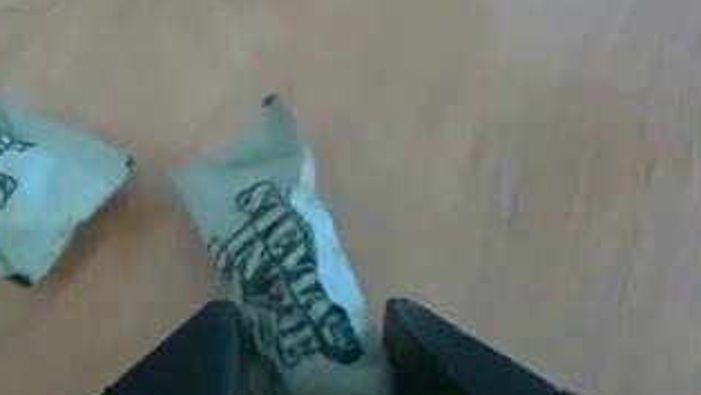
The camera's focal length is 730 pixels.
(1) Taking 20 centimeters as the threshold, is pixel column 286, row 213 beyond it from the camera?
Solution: No
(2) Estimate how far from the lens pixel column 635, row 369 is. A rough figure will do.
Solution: The depth is 11 centimeters.
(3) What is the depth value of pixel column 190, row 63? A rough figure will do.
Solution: It's 13 centimeters away.
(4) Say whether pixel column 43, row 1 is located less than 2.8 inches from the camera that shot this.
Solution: No
